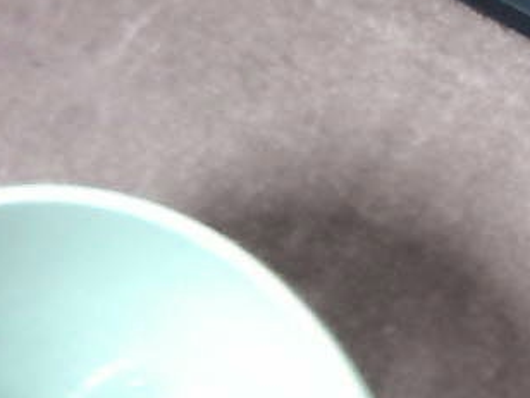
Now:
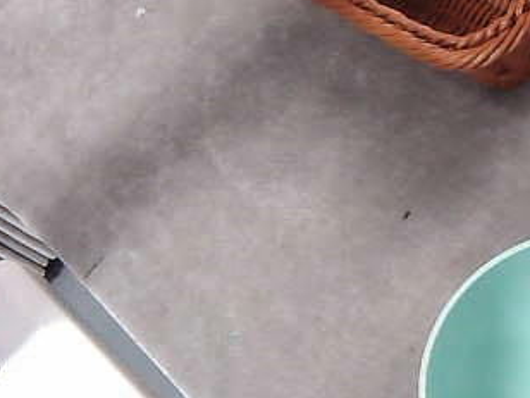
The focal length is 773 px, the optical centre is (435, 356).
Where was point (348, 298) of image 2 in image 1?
out of view
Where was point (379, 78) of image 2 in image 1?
out of view
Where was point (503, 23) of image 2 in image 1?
out of view
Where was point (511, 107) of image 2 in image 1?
out of view
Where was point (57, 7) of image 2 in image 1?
out of view
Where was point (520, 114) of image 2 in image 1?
out of view
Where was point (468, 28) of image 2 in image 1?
out of view
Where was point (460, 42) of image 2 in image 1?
out of view
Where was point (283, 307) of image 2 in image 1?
out of view
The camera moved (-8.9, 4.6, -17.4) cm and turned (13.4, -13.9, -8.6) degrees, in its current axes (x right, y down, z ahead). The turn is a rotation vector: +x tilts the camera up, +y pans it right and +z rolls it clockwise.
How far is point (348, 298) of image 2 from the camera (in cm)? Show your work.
Match in image 1: out of view, so can't triangulate
Depth ≈ 40.7 cm
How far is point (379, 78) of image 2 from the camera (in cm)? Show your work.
Match in image 1: out of view, so can't triangulate
Depth ≈ 45.2 cm
